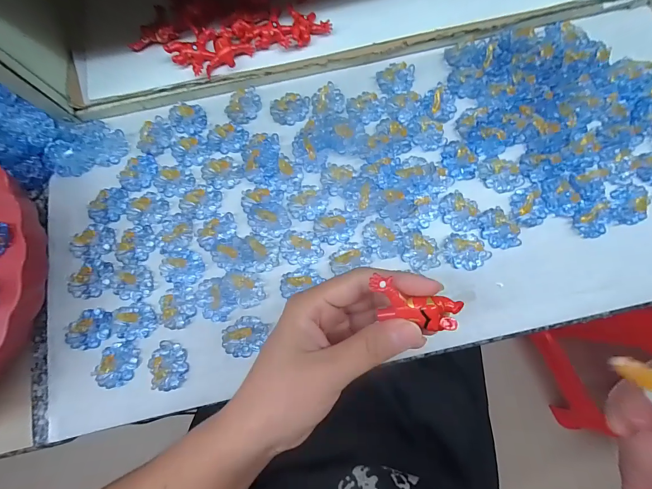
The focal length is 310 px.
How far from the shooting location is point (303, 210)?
0.917ft

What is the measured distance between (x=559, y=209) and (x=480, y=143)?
0.088m

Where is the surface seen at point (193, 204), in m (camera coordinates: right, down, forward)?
(-0.120, -0.037, 0.282)

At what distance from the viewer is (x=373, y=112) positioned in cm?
29.5

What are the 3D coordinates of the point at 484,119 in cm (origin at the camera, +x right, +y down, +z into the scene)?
(14.4, -11.4, 28.4)

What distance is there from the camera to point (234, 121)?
0.973ft

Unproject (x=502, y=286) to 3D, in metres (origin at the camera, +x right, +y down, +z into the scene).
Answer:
(0.149, 0.035, 0.265)

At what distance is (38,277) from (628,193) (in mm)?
497

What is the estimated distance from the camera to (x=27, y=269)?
9.01 inches

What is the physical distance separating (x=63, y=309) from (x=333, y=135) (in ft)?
0.911

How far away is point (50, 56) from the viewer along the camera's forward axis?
26.7cm

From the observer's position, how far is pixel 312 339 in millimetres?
162

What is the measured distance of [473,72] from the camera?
295 mm

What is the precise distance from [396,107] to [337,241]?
139mm

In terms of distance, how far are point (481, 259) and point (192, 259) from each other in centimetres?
25.0

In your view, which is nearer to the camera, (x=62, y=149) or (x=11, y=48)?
(x=11, y=48)

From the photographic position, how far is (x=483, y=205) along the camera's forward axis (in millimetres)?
274

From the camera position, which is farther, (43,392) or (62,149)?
(62,149)

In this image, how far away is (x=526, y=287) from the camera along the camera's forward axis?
0.263 meters

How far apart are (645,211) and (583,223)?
0.053 m
